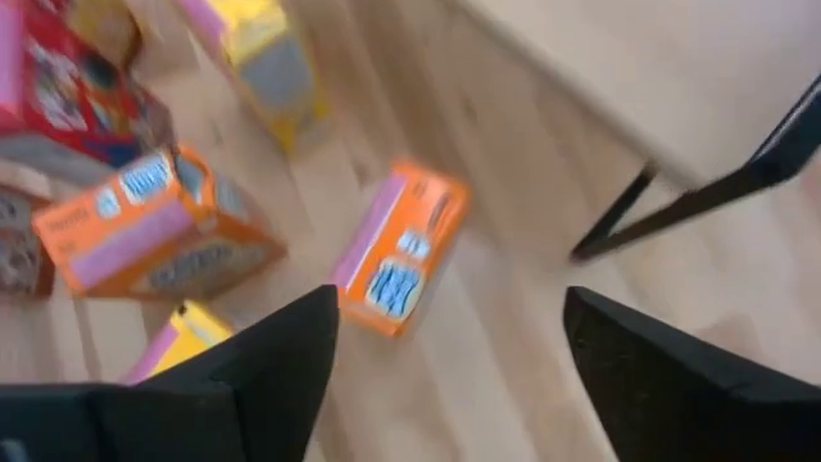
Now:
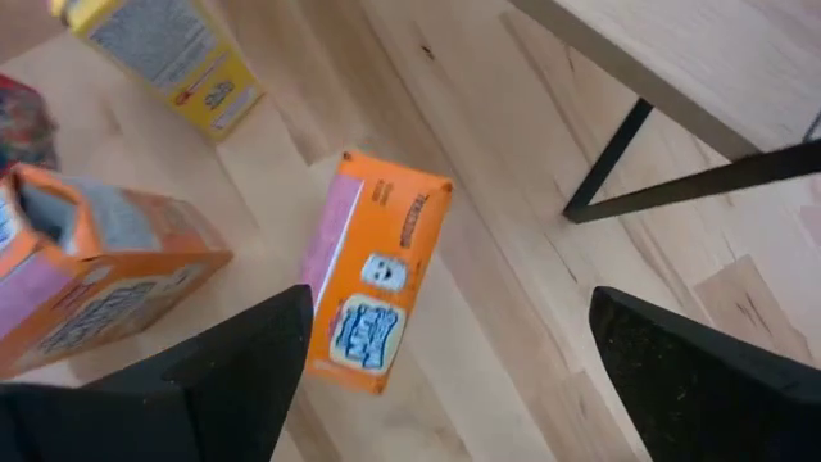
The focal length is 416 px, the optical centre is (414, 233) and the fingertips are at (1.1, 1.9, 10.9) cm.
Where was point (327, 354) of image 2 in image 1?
[363, 299]
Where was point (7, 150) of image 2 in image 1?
[143, 145]
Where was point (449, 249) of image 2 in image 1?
[470, 276]
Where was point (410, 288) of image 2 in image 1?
[431, 260]
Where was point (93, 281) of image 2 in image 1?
[203, 230]
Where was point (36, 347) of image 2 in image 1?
[150, 276]
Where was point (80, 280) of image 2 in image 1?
[197, 225]
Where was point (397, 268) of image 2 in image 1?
[423, 243]
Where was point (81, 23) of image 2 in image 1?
[237, 56]
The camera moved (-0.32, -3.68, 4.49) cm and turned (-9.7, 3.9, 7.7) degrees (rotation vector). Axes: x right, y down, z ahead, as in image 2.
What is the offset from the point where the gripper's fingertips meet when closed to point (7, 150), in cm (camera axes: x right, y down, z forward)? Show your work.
In image 1: (143, 145)
Lens distortion: small
With the camera's turn undone = (143, 145) rotated by (9.7, -3.9, -7.7) degrees = (71, 105)
Shift in x = 71 − 7 = 64 px
Pixels from centre = 71 − 414 = -343 px
Depth = (focal length × move right − pixels from centre × move ahead) / shift = (416 × (-0.32) − (-343) × 4.49) / 64 = (-133.12 − (-1540.07)) / 64 = 1406.95 / 64 = 22.0 cm
Right of the camera ≈ -21.8 cm
Down from the camera ≈ -4.4 cm
Offset = (right, down, depth) − fingertips = (-21.8, -4.4, 22.0) − (1.1, 1.9, 10.9) = (-22.9, -6.3, 11.1) cm
Between the fingers? no
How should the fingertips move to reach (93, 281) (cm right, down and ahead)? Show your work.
In image 1: (203, 230)
Lens distortion: small
With the camera's turn undone = (203, 230) rotated by (9.7, -3.9, -7.7) degrees = (160, 189)
Shift in y = 189 − 281 = -92 px
Pixels from centre = 189 − 233 = -44 px
Depth = (focal length × move down − pixels from centre × move ahead) / shift = (416 × (-3.68) − (-44) × 4.49) / (-92) = (-1530.88 − (-197.56)) / (-92) = -1333.32 / (-92) = 14.5 cm
Right of the camera ≈ -11.4 cm
Down from the camera ≈ 1.7 cm
Offset = (right, down, depth) − fingertips = (-11.4, 1.7, 14.5) − (1.1, 1.9, 10.9) = (-12.5, -0.2, 3.6) cm
Between the fingers? no
